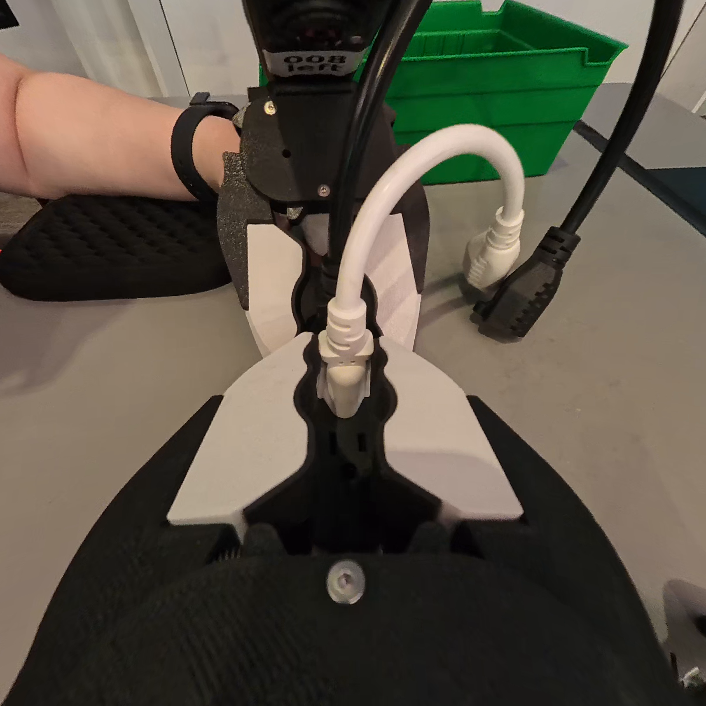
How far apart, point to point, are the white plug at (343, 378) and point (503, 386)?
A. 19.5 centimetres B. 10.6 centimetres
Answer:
B.
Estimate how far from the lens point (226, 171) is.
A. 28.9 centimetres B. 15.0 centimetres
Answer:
B.
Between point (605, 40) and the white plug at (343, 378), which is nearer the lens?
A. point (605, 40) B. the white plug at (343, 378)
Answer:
B.
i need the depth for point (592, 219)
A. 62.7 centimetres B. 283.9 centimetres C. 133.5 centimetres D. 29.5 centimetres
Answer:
D.
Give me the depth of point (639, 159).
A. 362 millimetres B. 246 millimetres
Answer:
A.
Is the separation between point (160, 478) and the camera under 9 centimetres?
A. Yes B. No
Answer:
A.
